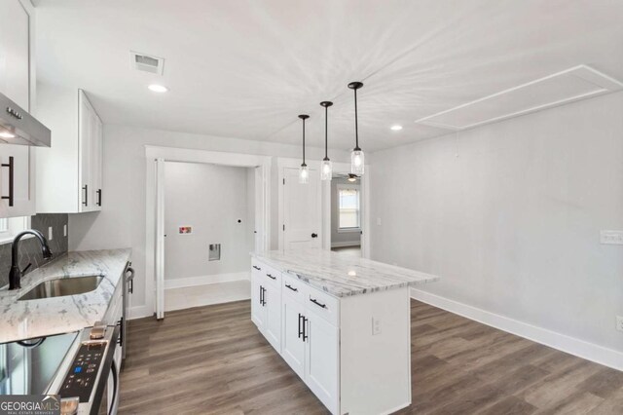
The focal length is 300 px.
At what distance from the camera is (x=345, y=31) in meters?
1.74

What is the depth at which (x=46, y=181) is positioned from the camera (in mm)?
2564

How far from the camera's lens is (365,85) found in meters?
2.50

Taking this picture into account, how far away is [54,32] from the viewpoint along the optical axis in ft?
5.73

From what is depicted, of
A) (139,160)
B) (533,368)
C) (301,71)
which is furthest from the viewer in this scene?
(139,160)

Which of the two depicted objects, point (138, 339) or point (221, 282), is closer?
point (138, 339)

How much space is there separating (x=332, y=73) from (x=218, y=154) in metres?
2.54

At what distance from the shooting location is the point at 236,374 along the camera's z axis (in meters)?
2.60

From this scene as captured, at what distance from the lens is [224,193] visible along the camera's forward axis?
18.8ft

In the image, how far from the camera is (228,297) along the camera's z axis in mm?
4734

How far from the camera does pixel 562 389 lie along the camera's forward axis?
7.89 ft

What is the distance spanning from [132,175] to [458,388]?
423cm

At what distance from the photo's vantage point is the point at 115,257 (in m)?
3.14

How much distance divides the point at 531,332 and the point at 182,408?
140 inches

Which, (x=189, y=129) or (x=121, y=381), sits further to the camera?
(x=189, y=129)

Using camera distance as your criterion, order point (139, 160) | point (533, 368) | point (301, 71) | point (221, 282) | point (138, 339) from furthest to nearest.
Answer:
1. point (221, 282)
2. point (139, 160)
3. point (138, 339)
4. point (533, 368)
5. point (301, 71)

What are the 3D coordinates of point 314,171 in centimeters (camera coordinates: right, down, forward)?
(6, -60, 505)

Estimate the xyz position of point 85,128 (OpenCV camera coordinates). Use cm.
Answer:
(-213, -75, 280)

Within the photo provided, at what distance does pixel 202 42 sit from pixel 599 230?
3737 millimetres

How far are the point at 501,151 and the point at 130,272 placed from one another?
169 inches

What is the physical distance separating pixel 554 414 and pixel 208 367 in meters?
2.74

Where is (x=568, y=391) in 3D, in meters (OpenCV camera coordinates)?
(2.06, 1.47, 2.38)

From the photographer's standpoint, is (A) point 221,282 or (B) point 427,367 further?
(A) point 221,282
